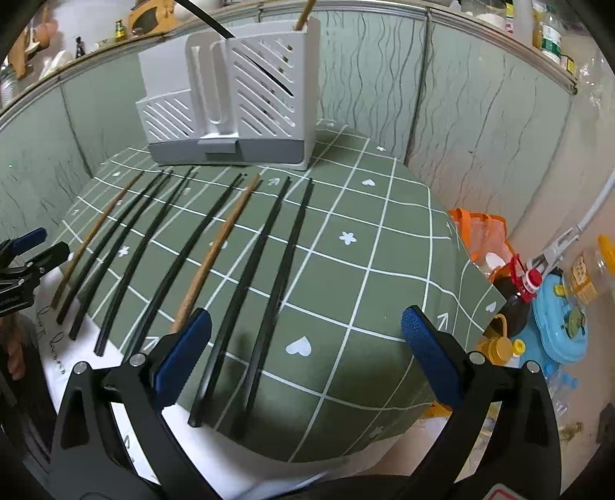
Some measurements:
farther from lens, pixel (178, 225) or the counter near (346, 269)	Pixel (178, 225)
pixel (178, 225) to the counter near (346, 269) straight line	16 cm
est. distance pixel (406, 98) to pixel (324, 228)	50 cm
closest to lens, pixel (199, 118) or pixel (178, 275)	Pixel (178, 275)
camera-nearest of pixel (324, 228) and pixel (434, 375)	Pixel (434, 375)
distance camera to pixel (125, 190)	26 cm
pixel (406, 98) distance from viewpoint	47 cm
